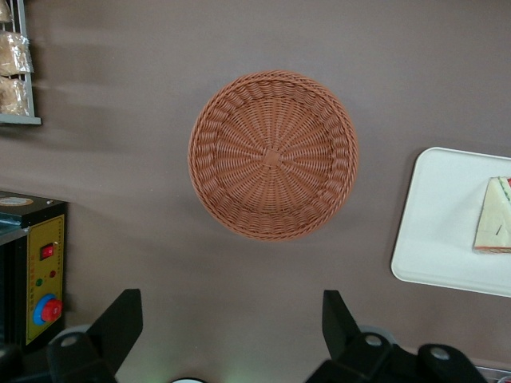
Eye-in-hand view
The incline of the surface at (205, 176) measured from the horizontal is 51 deg.
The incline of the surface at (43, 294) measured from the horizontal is 89 deg.
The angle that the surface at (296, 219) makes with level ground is 42 deg.
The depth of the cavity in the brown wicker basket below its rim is 4.4 centimetres.
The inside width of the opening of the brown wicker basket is 27.4 centimetres.
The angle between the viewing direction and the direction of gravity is 10 deg.
